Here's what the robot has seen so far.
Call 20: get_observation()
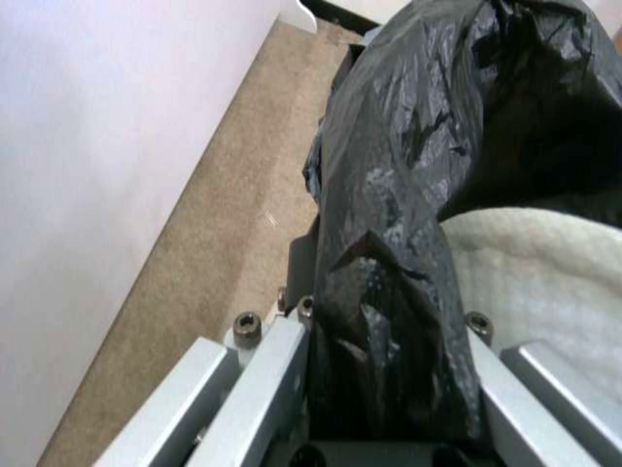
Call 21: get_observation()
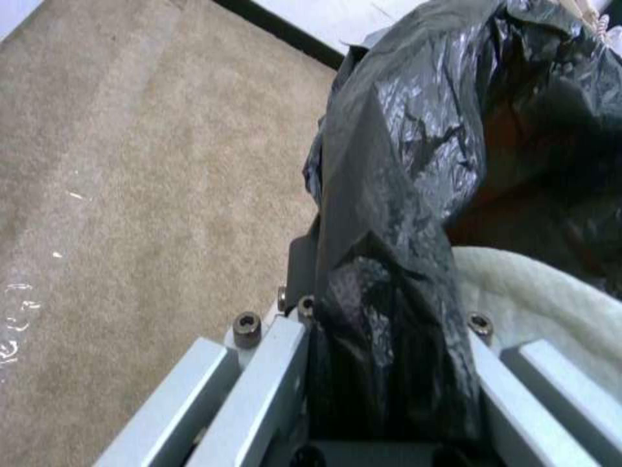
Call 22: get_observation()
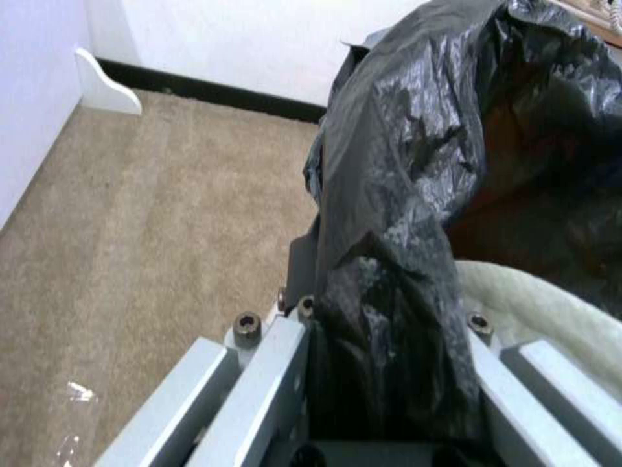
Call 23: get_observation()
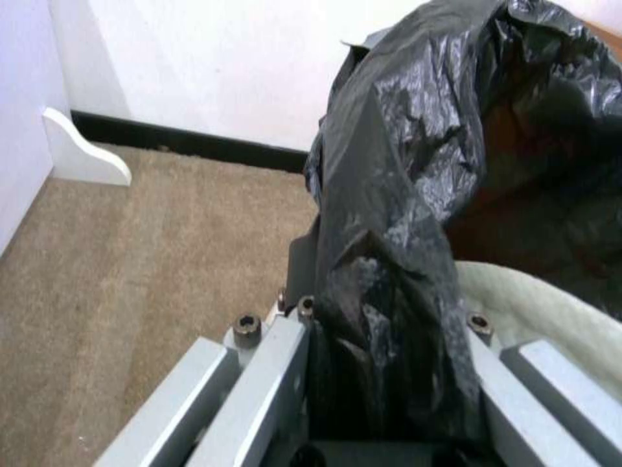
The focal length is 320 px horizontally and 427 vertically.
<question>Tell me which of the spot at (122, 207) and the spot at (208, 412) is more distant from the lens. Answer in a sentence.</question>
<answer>That would be the spot at (122, 207).</answer>
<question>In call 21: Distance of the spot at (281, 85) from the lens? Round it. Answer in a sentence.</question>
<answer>That's 89 cm.</answer>
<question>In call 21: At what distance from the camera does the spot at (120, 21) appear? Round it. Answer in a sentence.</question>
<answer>It's roughly 71 cm from the lens.</answer>
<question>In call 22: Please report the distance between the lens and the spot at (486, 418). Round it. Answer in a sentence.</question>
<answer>It's roughly 7 cm from the lens.</answer>
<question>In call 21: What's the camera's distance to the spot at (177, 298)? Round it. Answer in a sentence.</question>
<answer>The camera is 45 cm from the spot at (177, 298).</answer>
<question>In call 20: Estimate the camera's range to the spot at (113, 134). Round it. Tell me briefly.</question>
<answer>About 35 cm from the camera.</answer>
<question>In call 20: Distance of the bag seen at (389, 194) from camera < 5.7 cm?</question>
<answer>nope</answer>
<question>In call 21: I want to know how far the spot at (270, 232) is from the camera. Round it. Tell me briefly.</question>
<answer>Estimated at 59 cm.</answer>
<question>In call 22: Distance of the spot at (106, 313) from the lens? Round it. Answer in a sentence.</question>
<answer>It's about 49 cm away.</answer>
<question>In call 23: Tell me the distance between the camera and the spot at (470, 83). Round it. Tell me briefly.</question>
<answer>11 cm or so.</answer>
